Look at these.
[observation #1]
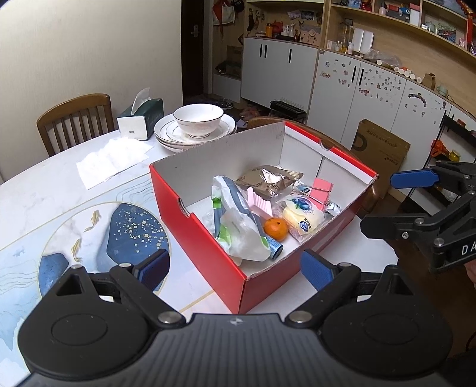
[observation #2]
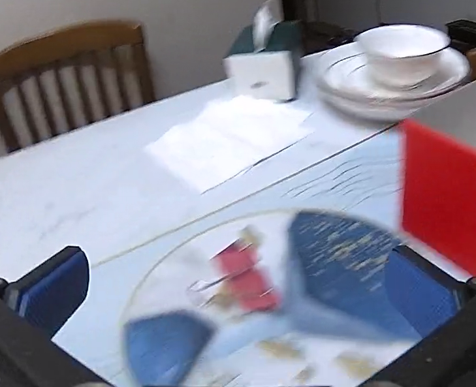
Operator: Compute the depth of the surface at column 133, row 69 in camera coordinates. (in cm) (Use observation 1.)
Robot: 101.6 centimeters
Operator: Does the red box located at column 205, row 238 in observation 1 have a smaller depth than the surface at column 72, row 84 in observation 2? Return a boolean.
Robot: true
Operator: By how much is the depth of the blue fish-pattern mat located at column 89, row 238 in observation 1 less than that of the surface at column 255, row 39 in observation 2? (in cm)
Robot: 35.6 centimeters
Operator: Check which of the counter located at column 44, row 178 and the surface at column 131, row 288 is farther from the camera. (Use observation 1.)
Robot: the counter located at column 44, row 178
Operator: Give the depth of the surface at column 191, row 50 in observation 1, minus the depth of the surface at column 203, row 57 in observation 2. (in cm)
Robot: 110.8 centimeters
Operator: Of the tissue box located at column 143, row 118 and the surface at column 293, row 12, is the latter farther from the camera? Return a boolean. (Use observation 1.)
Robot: true
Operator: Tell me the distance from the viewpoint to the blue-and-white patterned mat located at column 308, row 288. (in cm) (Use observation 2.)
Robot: 37.6 centimeters
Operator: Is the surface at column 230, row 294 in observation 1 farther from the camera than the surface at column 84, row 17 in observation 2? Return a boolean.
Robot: false
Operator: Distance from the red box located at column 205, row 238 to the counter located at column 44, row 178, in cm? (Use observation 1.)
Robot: 52.2 centimeters
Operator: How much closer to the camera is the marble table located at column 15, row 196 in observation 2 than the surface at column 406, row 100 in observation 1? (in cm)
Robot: 61.1 centimeters
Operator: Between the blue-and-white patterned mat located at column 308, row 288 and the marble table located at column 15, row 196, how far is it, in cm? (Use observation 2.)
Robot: 37.6 centimeters
